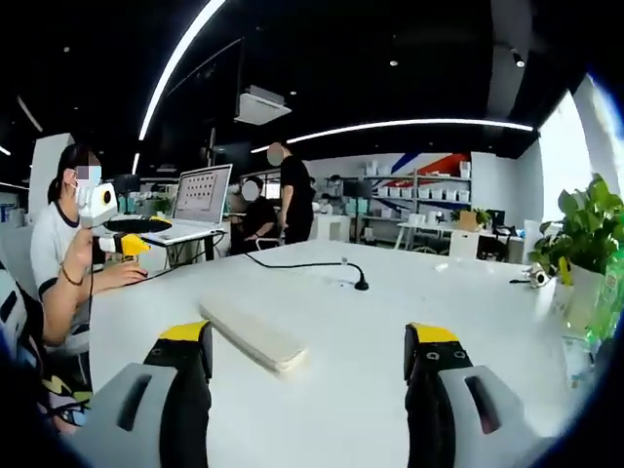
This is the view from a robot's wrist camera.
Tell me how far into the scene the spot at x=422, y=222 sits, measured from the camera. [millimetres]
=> around 2847 mm
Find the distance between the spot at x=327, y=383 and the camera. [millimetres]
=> around 203 mm
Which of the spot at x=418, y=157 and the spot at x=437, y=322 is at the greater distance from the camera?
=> the spot at x=418, y=157
